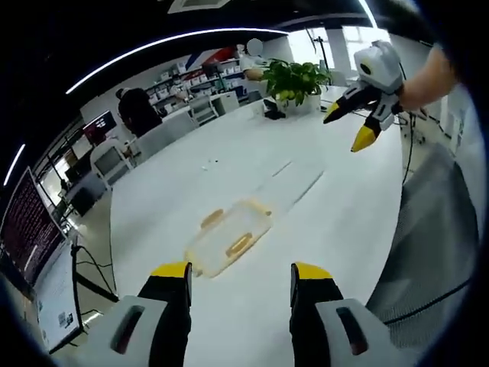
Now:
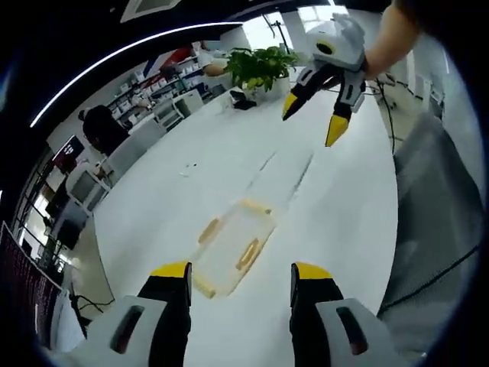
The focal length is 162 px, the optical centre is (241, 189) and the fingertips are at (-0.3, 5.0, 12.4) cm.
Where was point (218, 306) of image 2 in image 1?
[204, 286]
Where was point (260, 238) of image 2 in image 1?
[255, 234]
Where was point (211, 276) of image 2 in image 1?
[203, 257]
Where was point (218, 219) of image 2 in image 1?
[222, 210]
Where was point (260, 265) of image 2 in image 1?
[250, 257]
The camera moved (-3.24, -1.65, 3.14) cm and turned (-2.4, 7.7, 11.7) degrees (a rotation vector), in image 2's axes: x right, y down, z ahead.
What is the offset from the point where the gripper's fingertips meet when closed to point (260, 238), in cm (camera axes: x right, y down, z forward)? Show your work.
In image 1: (255, 234)
Lens distortion: small
Without the rotation = (255, 234) rotated by (2.4, -7.7, -11.7) degrees = (241, 225)
Disparity in x = 241 - 260 = -19 px
Pixels from centre = 241 - 241 = 0 px
Depth = (focal length · move right - pixels from centre · move ahead) / disparity = (162 · (-3.24) - 0 · 3.14) / (-19) = (-524.88 - 0) / (-19) = -524.88 / (-19) = 27.6 cm
Right of the camera ≈ 3.4 cm
Down from the camera ≈ 8.8 cm
From the fingertips = (right, down, depth) - fingertips = (3.4, 8.8, 27.6) - (-0.3, 5.0, 12.4) = (3.7, 3.8, 15.2) cm
Would the fingertips close on that exact spot? no
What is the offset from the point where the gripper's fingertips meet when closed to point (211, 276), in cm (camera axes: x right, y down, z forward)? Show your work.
In image 1: (203, 257)
Lens distortion: too large to triangulate
Estimated depth ≈ 26.4 cm
Right of the camera ≈ -5.6 cm
Down from the camera ≈ 16.1 cm
From the fingertips = (right, down, depth) - fingertips = (-5.6, 16.1, 26.4) - (-0.3, 5.0, 12.4) = (-5.3, 11.1, 14.0) cm
Would the fingertips close on that exact spot? no
